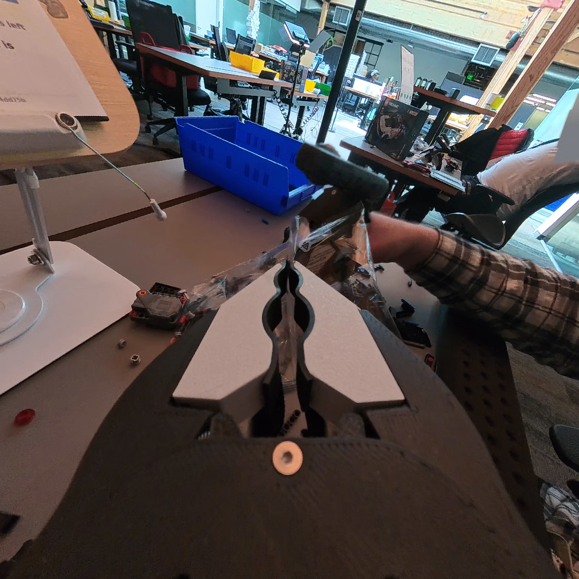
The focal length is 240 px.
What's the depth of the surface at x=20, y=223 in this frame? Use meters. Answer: 0.331 m.
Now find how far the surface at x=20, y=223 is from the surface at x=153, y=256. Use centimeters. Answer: 17.9 cm.
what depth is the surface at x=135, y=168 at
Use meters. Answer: 0.524 m.
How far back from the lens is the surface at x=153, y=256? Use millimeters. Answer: 346 mm.
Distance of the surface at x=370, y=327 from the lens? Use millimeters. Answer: 87 mm.
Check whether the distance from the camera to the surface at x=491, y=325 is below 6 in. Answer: No.
